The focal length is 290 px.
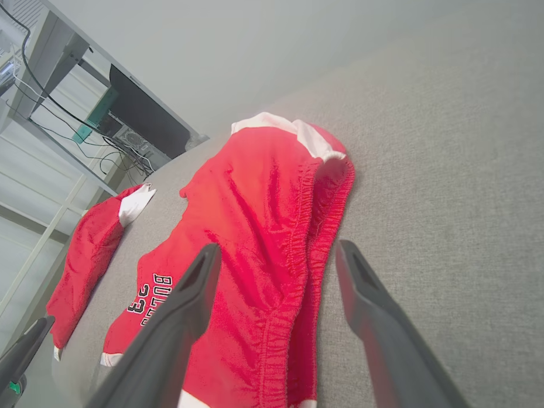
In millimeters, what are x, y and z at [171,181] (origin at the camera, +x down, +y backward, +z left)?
(-39, -521, 179)

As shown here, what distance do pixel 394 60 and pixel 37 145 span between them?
1970 millimetres

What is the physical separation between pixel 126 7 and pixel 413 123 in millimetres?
716

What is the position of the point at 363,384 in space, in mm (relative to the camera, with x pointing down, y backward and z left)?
(102, -154, -51)

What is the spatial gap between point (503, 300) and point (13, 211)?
2032 mm

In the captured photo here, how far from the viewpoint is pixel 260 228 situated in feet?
0.769

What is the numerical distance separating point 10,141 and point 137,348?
2.055m

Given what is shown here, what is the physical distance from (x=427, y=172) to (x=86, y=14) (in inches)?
33.53

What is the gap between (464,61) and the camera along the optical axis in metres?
0.251

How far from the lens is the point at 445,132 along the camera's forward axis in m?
0.214

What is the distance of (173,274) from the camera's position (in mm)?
301

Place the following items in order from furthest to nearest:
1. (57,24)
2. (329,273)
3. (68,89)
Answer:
(68,89) → (57,24) → (329,273)

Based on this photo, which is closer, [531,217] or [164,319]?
[164,319]

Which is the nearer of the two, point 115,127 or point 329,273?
point 329,273

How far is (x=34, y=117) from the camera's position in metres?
1.263

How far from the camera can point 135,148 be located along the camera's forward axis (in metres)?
1.372

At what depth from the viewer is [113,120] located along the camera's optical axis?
1.304 metres

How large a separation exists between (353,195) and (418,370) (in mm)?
189

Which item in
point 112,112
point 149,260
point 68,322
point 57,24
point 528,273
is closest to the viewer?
point 528,273

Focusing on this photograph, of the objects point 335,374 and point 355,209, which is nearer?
point 335,374

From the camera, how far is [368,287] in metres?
0.085

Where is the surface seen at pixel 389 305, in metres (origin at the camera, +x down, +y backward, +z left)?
(0.028, -0.076, -0.032)

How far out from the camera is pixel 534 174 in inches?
6.04
